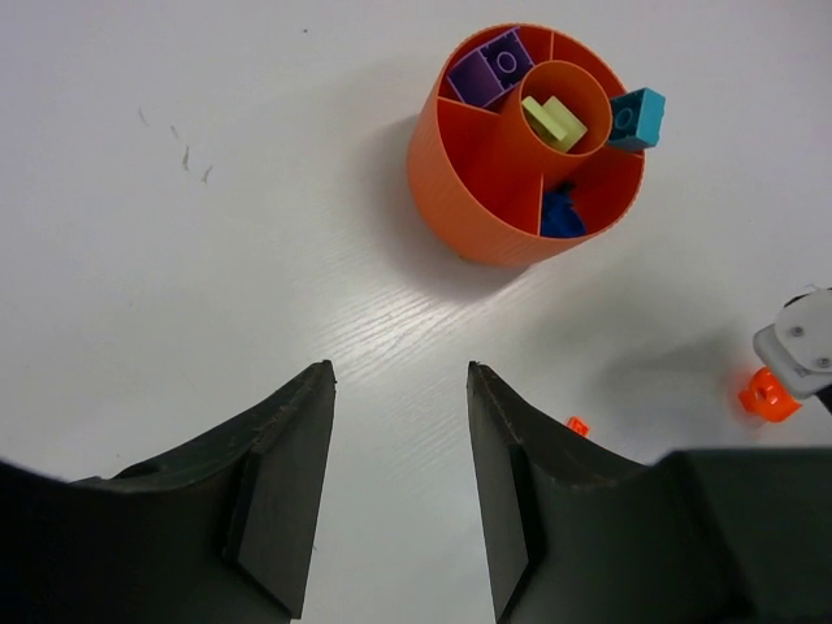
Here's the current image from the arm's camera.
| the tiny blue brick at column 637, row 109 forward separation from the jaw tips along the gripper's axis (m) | 0.214 |
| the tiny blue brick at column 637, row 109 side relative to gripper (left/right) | right |
